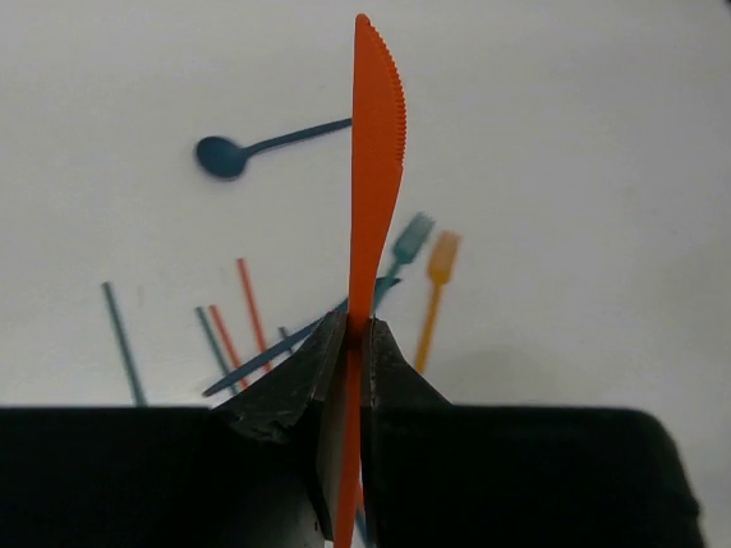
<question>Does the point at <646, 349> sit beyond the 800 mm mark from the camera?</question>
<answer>No.</answer>
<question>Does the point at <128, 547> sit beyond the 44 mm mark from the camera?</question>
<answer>No.</answer>
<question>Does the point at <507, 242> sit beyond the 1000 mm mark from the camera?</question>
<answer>No.</answer>
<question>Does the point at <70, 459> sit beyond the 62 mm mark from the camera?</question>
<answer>No.</answer>
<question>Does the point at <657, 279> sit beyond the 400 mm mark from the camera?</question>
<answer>Yes.</answer>
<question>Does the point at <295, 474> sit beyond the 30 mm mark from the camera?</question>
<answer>Yes.</answer>
